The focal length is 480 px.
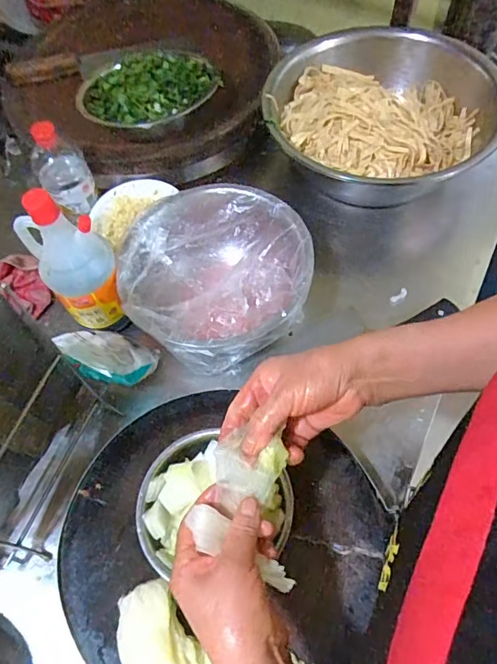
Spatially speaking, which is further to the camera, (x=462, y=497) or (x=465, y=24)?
(x=465, y=24)

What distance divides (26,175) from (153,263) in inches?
14.81

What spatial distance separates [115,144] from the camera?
714 mm

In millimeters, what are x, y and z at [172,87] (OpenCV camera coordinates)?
(-114, -365, 722)

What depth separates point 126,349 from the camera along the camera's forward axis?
1.907ft

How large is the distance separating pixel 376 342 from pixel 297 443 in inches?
4.35

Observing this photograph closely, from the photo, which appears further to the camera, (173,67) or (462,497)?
(173,67)

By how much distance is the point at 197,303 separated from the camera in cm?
59.9

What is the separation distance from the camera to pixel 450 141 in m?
0.739

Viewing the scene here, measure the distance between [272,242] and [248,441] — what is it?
0.307m

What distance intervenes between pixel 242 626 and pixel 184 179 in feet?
2.077

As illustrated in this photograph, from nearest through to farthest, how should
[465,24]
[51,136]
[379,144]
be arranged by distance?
[51,136] → [379,144] → [465,24]

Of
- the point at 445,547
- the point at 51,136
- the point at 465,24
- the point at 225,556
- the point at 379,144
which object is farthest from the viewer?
the point at 465,24

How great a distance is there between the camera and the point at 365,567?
1.516 feet

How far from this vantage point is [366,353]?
38.1cm

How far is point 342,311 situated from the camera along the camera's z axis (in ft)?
2.139

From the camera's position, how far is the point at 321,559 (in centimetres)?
47.0

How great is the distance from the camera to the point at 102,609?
0.465 metres

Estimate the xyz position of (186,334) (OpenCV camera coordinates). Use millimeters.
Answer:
(-69, 2, 539)

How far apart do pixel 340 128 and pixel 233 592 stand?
2.062 feet

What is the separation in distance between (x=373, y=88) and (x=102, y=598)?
770mm

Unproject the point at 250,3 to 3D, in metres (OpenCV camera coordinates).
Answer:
(0.005, -0.983, 1.443)

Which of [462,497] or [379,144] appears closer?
[462,497]
